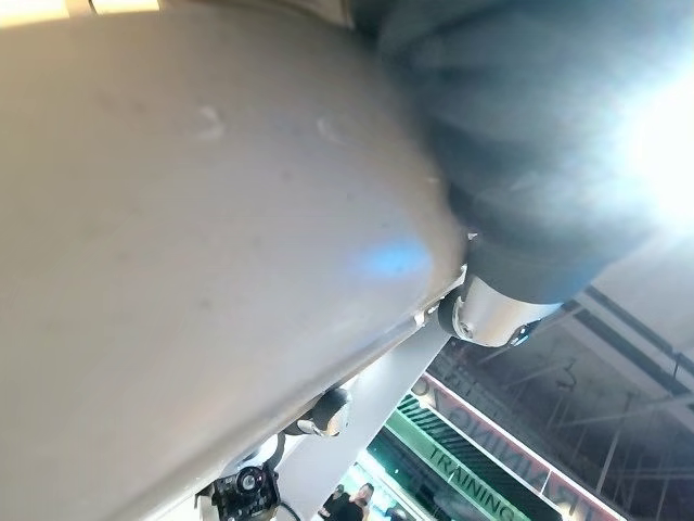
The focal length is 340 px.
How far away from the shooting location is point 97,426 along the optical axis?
2.47 inches

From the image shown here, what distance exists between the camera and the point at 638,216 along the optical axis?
95 millimetres

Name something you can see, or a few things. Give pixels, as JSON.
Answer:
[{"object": "plate", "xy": [195, 249]}]

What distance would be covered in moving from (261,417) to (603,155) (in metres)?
0.11

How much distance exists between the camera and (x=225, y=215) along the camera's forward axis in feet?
0.25

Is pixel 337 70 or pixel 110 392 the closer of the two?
pixel 110 392

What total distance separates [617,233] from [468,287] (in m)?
0.06

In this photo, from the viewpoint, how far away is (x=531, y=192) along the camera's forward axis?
9.5 centimetres

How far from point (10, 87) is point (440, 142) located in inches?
3.75

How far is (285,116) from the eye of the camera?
0.09 meters

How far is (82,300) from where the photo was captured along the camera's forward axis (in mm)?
62

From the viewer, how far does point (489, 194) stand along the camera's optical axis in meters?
0.10

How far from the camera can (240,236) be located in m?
0.08

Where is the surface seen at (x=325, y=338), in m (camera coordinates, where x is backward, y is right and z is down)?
(-0.095, -0.008, 0.016)

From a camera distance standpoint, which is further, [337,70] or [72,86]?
[337,70]

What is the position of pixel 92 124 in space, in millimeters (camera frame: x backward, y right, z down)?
(-66, -51, -30)

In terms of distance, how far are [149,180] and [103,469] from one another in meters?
0.06
